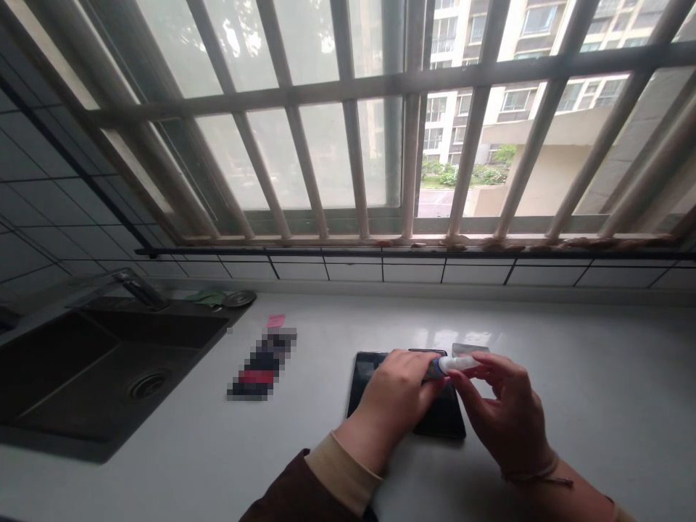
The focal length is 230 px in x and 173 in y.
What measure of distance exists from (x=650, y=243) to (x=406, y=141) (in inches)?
22.00

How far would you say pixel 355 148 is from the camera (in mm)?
425

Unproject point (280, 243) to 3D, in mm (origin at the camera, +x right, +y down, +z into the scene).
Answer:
(-171, -60, 612)

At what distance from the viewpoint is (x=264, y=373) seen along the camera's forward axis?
430mm

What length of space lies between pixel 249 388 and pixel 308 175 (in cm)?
54.3

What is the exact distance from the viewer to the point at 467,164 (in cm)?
40.2

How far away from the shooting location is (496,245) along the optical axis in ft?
1.613

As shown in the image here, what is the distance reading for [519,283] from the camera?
1.807 feet

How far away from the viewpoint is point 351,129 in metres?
0.409

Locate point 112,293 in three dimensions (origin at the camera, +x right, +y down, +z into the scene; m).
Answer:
(-0.597, 0.109, 0.633)

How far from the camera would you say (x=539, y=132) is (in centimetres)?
35.2

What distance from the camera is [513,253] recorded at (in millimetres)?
496

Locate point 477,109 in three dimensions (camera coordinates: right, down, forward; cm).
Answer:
(20.6, -32.0, 35.7)

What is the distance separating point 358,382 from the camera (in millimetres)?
417
